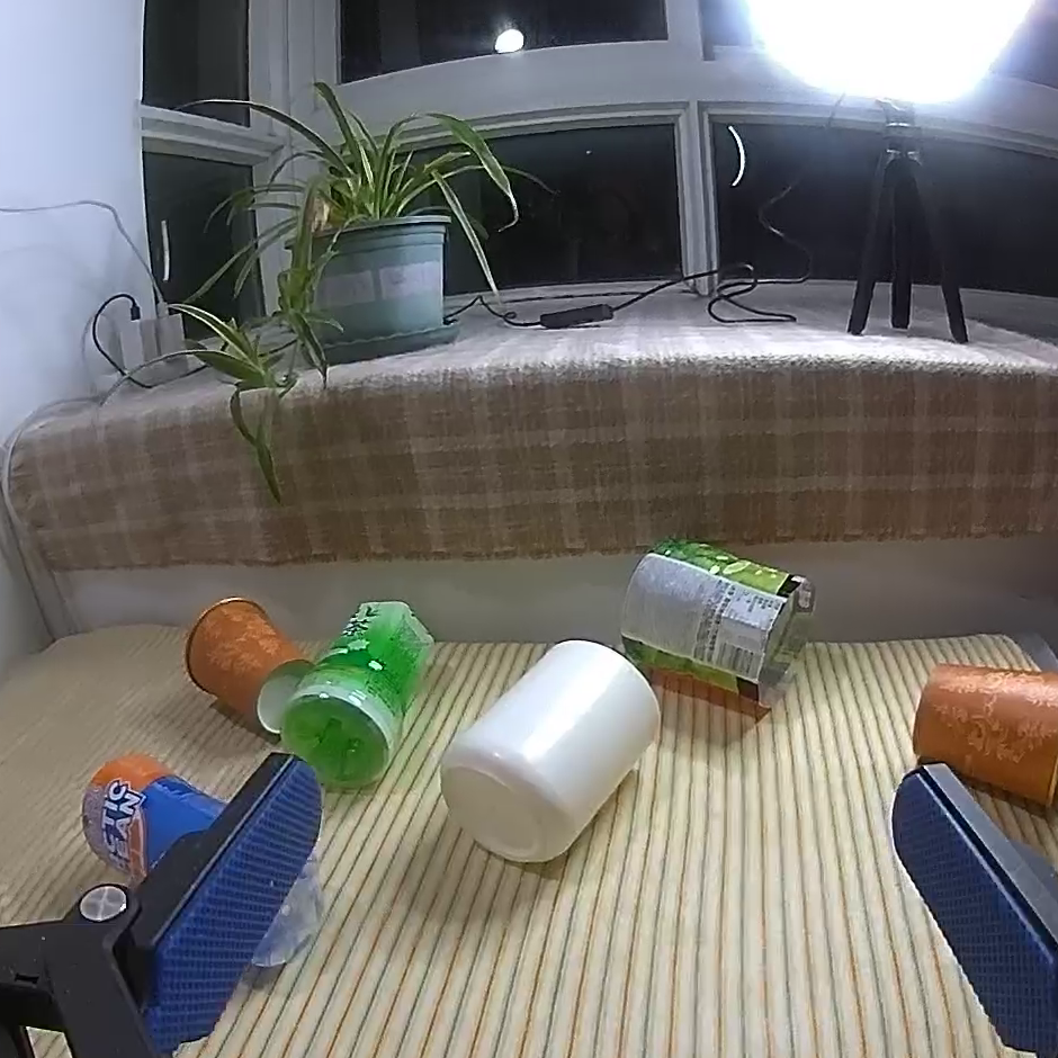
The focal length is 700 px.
Moving the orange cup at (x=1004, y=727) over to the green bottle requires a horizontal shift in the frame to the left.
To reach the green bottle, the white cup at (x=536, y=768) would have to move horizontally in the image, toward the left.
